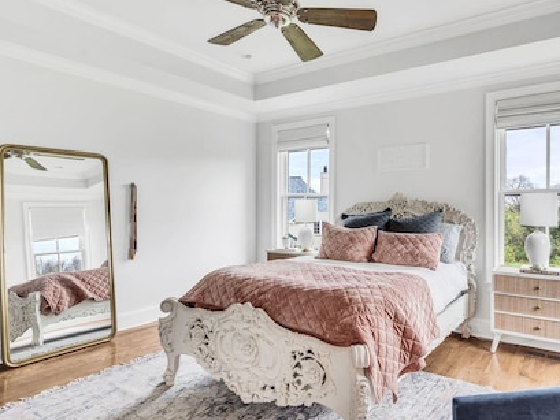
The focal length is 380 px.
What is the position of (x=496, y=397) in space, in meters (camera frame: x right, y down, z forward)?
(0.64, 0.55, 1.04)

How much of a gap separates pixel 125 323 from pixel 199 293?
6.15 feet

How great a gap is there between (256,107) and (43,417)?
3650mm

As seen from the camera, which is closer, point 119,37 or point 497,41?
point 497,41

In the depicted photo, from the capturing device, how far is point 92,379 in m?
2.88

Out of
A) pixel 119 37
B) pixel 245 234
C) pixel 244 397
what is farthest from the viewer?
pixel 245 234

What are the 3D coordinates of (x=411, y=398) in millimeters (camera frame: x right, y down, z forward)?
(838, 1196, 2308)

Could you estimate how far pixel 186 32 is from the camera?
11.7ft

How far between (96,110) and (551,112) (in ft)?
13.4

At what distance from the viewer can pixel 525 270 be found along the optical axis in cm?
283

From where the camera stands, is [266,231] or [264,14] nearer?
[264,14]

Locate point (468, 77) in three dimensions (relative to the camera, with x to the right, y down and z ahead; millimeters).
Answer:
(1796, -1258, 3407)

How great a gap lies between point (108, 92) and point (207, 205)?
1.53 metres

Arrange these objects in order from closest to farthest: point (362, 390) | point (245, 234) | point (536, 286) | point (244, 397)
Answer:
point (362, 390) < point (244, 397) < point (536, 286) < point (245, 234)

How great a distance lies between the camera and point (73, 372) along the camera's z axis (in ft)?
10.1

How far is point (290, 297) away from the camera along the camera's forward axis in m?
2.09

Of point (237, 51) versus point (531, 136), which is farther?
point (237, 51)

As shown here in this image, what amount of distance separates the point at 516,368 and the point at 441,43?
2708 millimetres

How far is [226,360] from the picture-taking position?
226cm

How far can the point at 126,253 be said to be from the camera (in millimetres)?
4072

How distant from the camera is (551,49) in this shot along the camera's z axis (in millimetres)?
2750

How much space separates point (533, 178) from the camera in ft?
10.3

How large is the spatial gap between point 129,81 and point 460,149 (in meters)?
3.31
